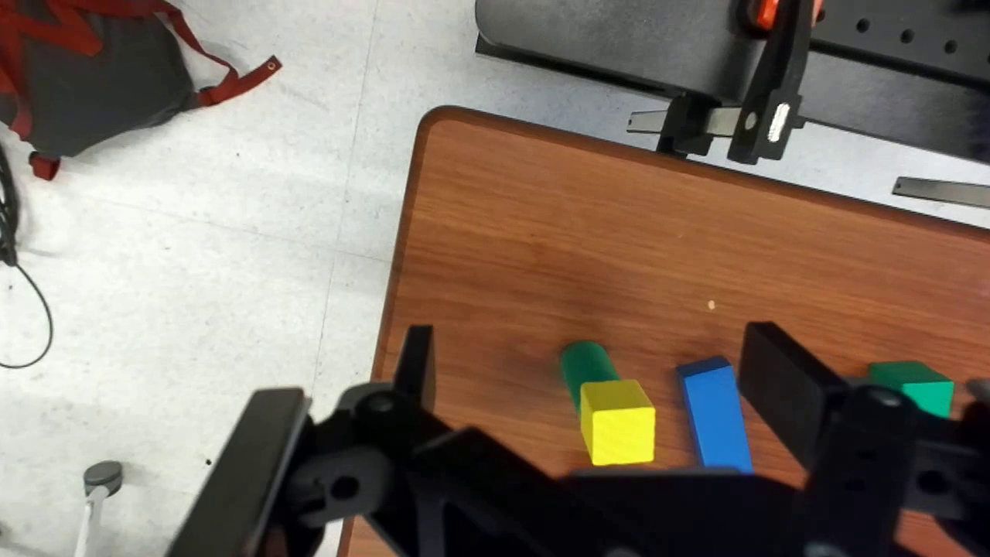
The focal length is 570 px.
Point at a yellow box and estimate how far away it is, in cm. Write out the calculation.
Pixel: (616, 407)
Endpoints: (581, 424), (655, 420)
Span in the image = √((655 − 581)² + (424 − 420)²) = 74 px
True span ≈ 3.3 cm
Distance from the camera = focal length × true span ÷ span in the image = 570 × 3.3 ÷ 74 = 25.4 cm
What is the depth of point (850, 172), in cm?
105.0
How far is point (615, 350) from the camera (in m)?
0.35
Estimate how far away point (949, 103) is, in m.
0.32
